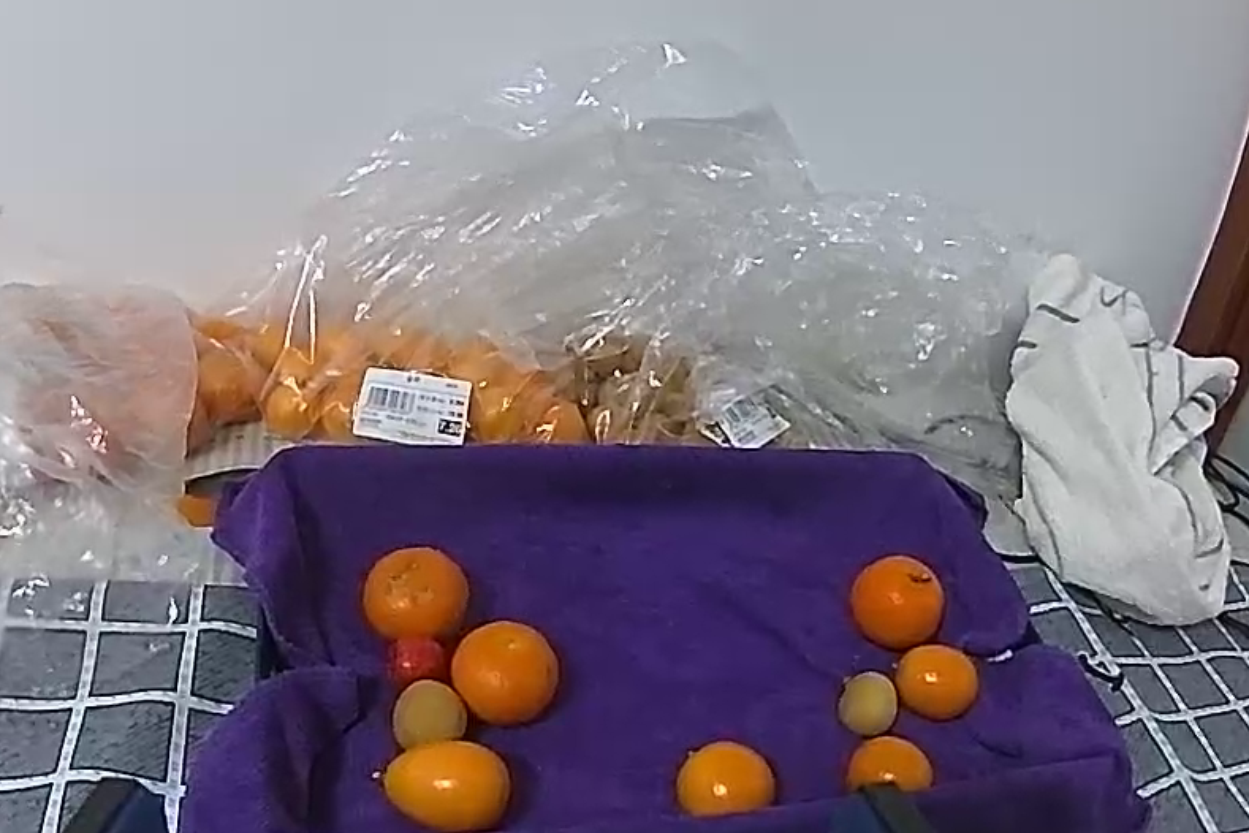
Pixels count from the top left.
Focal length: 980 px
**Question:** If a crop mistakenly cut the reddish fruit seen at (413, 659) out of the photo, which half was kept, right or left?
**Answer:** Right.

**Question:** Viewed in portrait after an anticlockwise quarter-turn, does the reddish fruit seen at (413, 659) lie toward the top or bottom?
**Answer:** Bottom.

